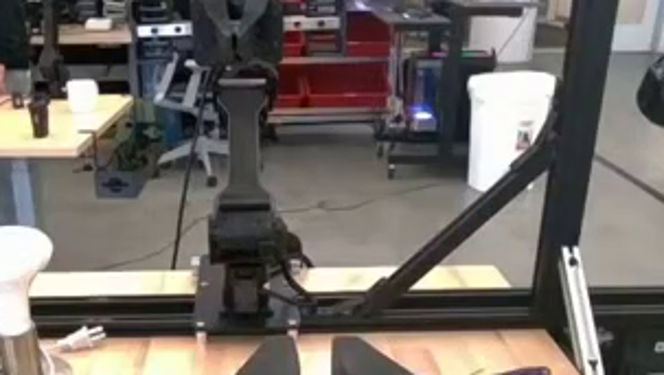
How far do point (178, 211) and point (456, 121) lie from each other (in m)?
1.735

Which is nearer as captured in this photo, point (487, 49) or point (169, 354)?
point (169, 354)

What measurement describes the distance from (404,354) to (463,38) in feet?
11.333

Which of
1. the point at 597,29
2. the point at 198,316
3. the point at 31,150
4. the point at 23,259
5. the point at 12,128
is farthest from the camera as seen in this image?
the point at 12,128

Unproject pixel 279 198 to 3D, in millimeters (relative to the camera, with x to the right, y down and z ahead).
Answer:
(-286, 62, 3732)

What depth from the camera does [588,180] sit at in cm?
81.3

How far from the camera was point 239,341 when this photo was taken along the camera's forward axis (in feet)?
2.678

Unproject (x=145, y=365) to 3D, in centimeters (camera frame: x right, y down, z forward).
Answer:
(-20.6, 19.6, 75.3)

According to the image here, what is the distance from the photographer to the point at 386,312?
2.824 ft

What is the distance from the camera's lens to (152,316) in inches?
32.82

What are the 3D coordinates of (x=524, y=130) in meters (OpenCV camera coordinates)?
(0.982, -0.285, 3.844)

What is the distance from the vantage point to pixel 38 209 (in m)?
2.256

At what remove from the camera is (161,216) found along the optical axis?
335.0cm

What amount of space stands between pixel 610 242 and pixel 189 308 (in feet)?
9.024

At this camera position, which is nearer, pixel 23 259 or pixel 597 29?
pixel 23 259

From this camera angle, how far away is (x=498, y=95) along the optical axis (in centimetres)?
377.2

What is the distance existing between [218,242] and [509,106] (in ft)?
10.487

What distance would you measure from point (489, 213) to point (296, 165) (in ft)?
11.346

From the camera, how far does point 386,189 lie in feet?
12.788

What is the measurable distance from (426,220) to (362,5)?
1.558 metres

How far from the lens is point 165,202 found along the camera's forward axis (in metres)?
3.514

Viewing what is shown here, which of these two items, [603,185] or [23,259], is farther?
[603,185]

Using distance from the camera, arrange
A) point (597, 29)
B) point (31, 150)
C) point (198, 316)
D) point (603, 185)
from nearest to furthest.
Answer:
point (597, 29) < point (198, 316) < point (31, 150) < point (603, 185)
